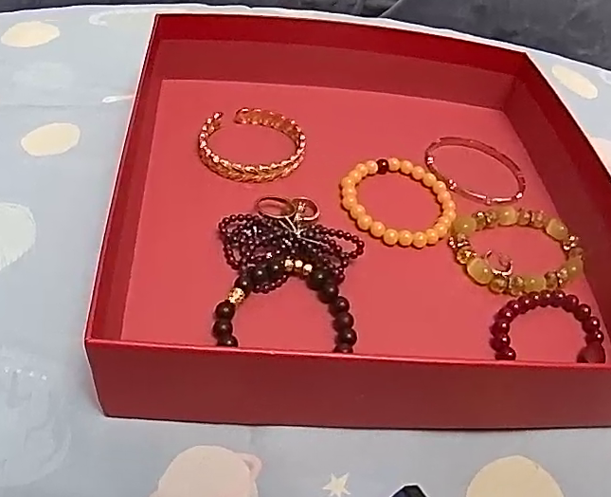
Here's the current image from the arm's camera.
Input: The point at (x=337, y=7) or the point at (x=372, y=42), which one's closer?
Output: point at (x=372, y=42)
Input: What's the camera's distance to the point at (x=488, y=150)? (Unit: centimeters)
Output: 35.4
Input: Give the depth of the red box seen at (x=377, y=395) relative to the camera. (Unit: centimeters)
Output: 19.5
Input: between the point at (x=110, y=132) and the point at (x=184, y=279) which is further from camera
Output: point at (x=110, y=132)
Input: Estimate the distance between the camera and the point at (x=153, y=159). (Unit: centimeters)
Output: 30.4
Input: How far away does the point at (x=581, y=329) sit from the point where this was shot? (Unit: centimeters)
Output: 26.9
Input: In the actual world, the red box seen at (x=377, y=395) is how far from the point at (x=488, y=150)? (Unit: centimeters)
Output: 21.5
